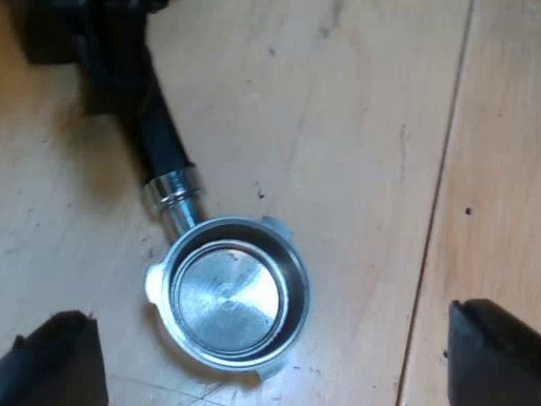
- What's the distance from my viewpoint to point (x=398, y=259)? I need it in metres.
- approx. 0.293 m
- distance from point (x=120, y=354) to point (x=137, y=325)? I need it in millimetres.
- approx. 13 mm
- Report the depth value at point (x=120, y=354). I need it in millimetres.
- approx. 260 mm
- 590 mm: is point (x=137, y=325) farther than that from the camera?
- no
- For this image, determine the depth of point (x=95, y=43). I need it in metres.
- approx. 0.210 m
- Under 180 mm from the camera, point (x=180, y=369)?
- no
